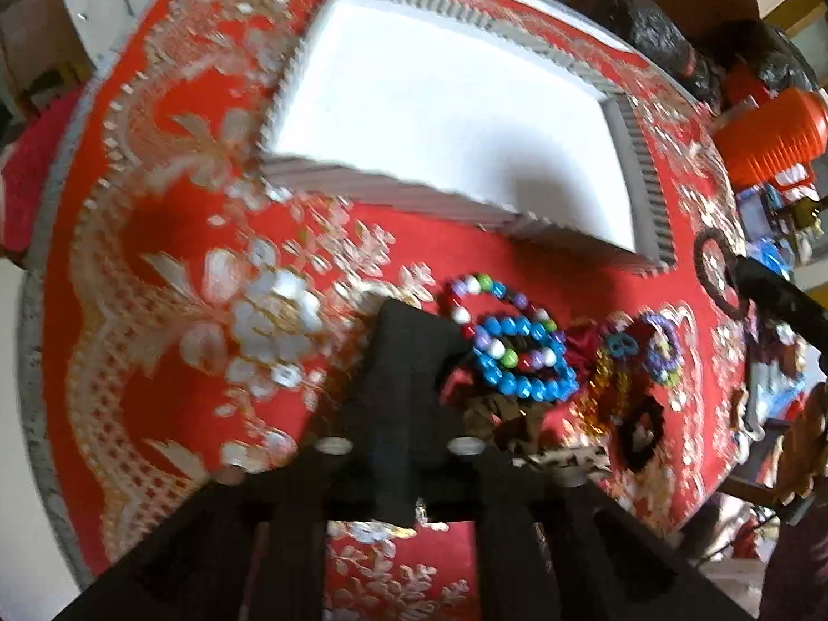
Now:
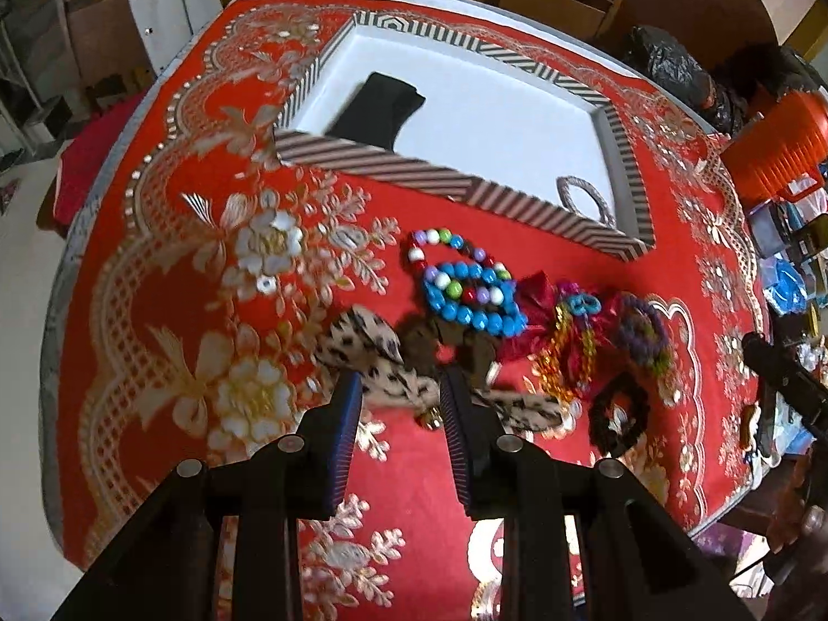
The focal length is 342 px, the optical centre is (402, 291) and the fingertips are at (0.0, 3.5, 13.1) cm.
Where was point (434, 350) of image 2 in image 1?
[491, 426]
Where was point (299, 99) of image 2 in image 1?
[288, 102]
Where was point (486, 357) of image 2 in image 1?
[538, 418]
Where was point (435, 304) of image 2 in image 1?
[490, 378]
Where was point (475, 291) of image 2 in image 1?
[529, 355]
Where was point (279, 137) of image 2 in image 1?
[269, 161]
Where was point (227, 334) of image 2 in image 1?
[252, 442]
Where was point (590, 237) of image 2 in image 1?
[618, 262]
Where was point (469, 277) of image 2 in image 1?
[517, 335]
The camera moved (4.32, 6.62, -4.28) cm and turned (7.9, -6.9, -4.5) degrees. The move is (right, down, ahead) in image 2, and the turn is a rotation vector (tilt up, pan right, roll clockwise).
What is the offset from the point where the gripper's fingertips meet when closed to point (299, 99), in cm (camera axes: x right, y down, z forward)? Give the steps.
In image 1: (288, 102)
Lens distortion: too large to triangulate
Depth ~ 23.2 cm
Right of the camera ~ -8.2 cm
Down from the camera ~ -15.3 cm
From the fingertips = (right, down, depth) - fingertips = (-8.2, -15.3, 23.2) - (0.0, 3.5, 13.1) = (-8.2, -18.8, 10.1) cm
Between the fingers? no
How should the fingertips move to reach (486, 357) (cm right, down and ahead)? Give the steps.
In image 1: (538, 418)
Lens distortion: too large to triangulate
Depth ~ 20.0 cm
Right of the camera ~ 5.1 cm
Down from the camera ~ 4.0 cm
From the fingertips = (right, down, depth) - fingertips = (5.1, 4.0, 20.0) - (0.0, 3.5, 13.1) = (5.1, 0.5, 6.9) cm
Between the fingers? no
